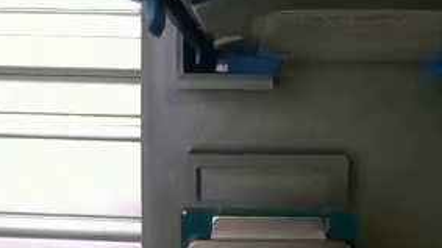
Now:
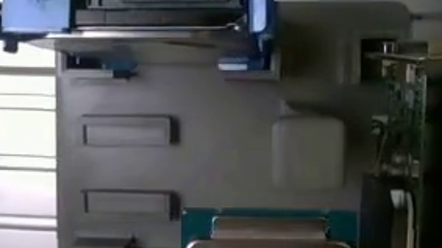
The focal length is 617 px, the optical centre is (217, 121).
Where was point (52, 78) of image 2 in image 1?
[131, 89]
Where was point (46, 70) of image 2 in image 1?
[122, 75]
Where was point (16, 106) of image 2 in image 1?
[71, 135]
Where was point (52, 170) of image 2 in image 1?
[132, 241]
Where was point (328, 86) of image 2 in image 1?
out of view
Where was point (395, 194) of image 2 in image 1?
out of view
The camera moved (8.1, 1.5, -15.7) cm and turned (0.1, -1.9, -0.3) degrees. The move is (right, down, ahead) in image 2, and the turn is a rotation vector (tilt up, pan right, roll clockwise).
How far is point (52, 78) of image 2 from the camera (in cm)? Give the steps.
Same point in image 1: (131, 89)
Lens distortion: small
Without the rotation = (131, 89) rotated by (-0.1, 1.9, 0.3) degrees = (152, 90)
Shift in x = 152 - 52 = 100 px
Pixels from centre = 152 - 217 = -65 px
Depth = (focal length * move right - pixels from centre * move ahead) / shift = (617 * 8.1 - (-65) * (-15.7)) / 100 = (4997.7 - 1020.5) / 100 = 3977.2 / 100 = 39.8 cm
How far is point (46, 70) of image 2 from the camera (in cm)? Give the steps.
Same point in image 1: (122, 75)
Lens distortion: small
Without the rotation = (122, 75) rotated by (-0.1, 1.9, 0.3) degrees = (143, 76)
Shift in x = 143 - 46 = 97 px
Pixels from centre = 143 - 217 = -74 px
Depth = (focal length * move right - pixels from centre * move ahead) / shift = (617 * 8.1 - (-74) * (-15.7)) / 97 = (4997.7 - 1161.8) / 97 = 3835.9 / 97 = 39.5 cm
